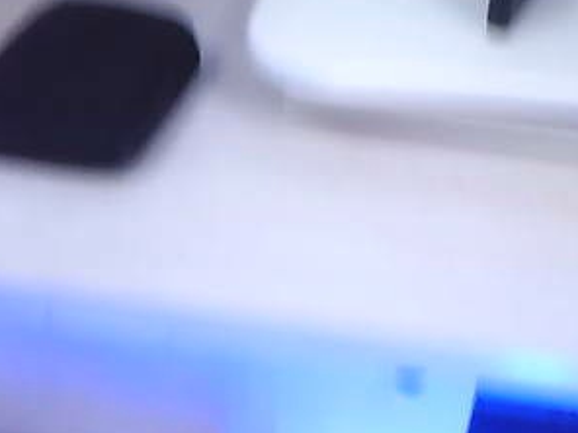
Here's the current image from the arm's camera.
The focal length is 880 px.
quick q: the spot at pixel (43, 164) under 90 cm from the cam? Yes
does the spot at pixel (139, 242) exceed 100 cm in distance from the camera No
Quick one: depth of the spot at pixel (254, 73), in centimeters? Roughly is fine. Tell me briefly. It's 58 cm away.
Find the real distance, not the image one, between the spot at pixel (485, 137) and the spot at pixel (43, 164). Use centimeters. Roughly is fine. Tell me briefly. It's about 25 cm.
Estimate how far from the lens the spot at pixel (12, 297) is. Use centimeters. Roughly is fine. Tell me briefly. Maybe 43 cm.
